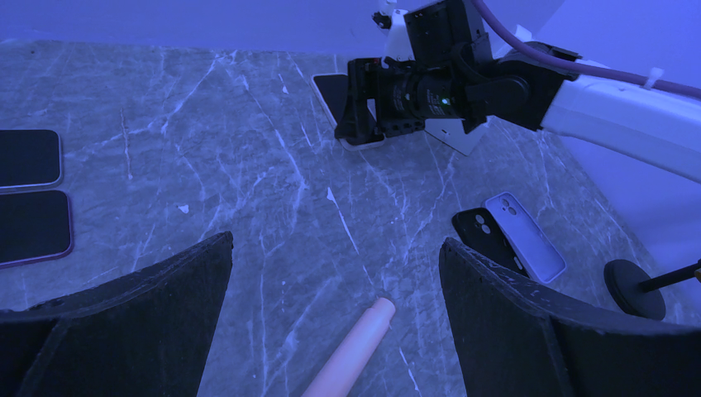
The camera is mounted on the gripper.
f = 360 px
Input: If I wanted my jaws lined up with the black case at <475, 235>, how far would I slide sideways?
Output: 0.189 meters right.
